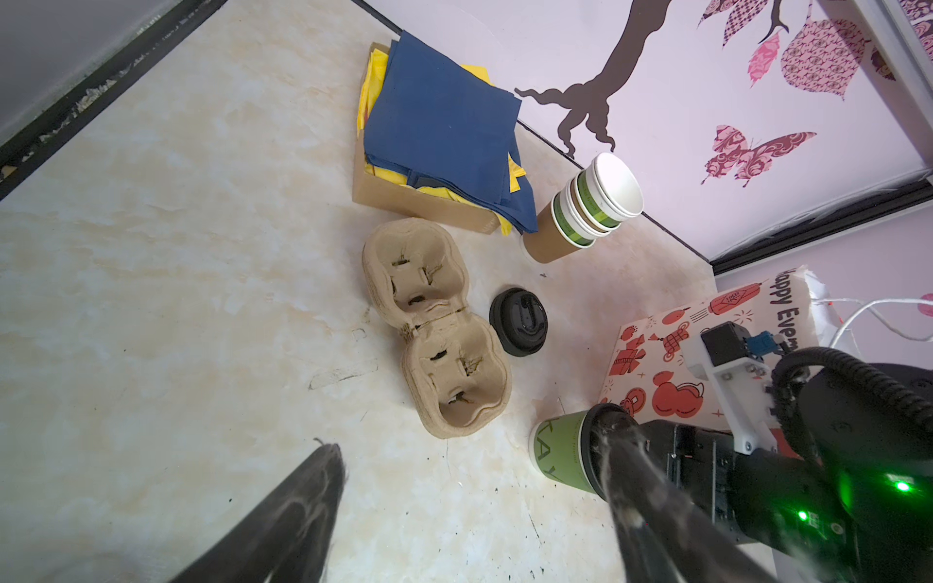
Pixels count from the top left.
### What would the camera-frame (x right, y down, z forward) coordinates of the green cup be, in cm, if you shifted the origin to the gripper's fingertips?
(9.6, 13.0, 26.9)

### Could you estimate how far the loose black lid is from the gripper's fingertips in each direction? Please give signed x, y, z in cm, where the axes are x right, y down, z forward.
(6.3, 0.4, 34.1)

